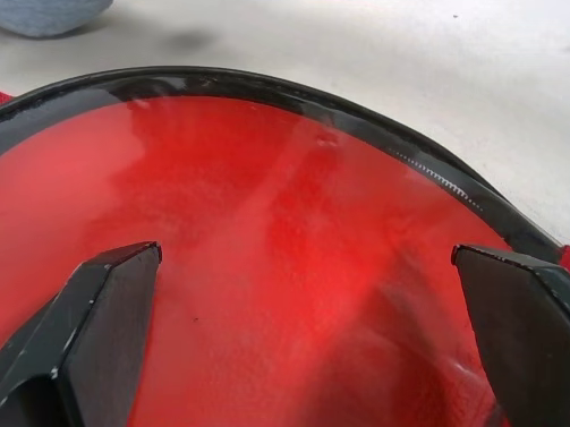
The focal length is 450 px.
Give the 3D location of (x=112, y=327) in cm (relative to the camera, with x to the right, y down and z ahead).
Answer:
(-2.8, 1.9, 7.2)

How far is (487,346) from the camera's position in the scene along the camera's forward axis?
0.091 metres

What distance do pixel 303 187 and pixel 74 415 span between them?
0.325 feet

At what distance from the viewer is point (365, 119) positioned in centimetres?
16.9

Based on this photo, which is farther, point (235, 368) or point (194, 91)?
point (194, 91)

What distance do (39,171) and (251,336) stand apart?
2.97 inches

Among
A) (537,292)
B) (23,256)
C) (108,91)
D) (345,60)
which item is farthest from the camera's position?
(345,60)

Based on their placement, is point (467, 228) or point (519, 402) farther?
point (467, 228)

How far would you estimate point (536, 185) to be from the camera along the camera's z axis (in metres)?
0.203

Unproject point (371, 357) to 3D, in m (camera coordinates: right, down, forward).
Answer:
(0.021, 0.034, 0.107)

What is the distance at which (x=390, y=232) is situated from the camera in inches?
5.37

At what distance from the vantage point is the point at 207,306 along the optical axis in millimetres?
108

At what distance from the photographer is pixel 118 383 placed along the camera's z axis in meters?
0.074

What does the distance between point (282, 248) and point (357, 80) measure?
0.141 m

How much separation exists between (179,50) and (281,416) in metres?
0.179

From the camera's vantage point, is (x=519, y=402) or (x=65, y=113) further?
(x=65, y=113)

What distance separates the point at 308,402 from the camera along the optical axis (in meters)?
0.097

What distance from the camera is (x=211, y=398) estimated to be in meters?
0.093

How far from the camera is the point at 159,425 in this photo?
89 mm

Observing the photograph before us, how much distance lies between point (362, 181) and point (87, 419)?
111 mm

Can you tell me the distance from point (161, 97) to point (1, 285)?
82mm

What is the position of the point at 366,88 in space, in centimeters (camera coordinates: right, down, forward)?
(4.2, -6.4, 23.1)

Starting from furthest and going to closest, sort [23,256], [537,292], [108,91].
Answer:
[108,91]
[23,256]
[537,292]
